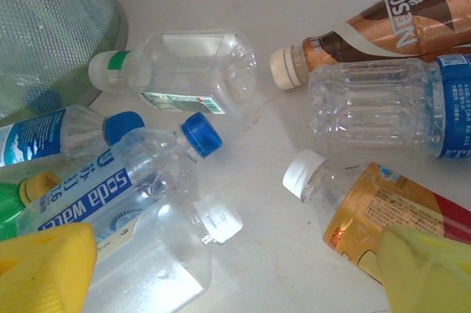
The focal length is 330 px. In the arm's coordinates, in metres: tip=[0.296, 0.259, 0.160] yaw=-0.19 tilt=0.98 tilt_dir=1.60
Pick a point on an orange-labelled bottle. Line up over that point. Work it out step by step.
Orange-labelled bottle: at (385, 216)
Spot straight below the gripper: (304, 270)
Gap right in the image ≈ 0.050 m
Gap up in the image ≈ 0.022 m
Image right, in the arm's axes = (cos(yaw), sin(yaw)) = (cos(-0.19), sin(-0.19)) = (0.982, -0.189)
Image up, in the arm's axes = (-sin(yaw), cos(yaw)) = (0.189, 0.982)
Move = gap right × image right + gap up × image up = 0.050 × (0.982, -0.189) + 0.022 × (0.189, 0.982) = (0.053, 0.012) m
New position = tip + move = (0.296, 0.259) + (0.053, 0.012) = (0.349, 0.271) m
Length of the move = √(0.053² + 0.012²) = 0.054 m
Lined up to begin with (within 0.02 m)? 0.054 ≥ 0.02, so no
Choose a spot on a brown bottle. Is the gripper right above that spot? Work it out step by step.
Brown bottle: at (402, 15)
Spot straight below the gripper: (304, 270)
Gap right in the image ≈ 0.083 m
Gap up in the image ≈ 0.145 m
Image right, in the arm's axes = (cos(yaw), sin(yaw)) = (cos(-0.19), sin(-0.19)) = (0.982, -0.189)
Image up, in the arm's axes = (-sin(yaw), cos(yaw)) = (0.189, 0.982)
Move = gap right × image right + gap up × image up = 0.083 × (0.982, -0.189) + 0.145 × (0.189, 0.982) = (0.109, 0.127) m
New position = tip + move = (0.296, 0.259) + (0.109, 0.127) = (0.405, 0.386) m
Length of the move = √(0.109² + 0.127²) = 0.167 m
Lined up (within 0.02 m)? 0.167 ≥ 0.02, so no
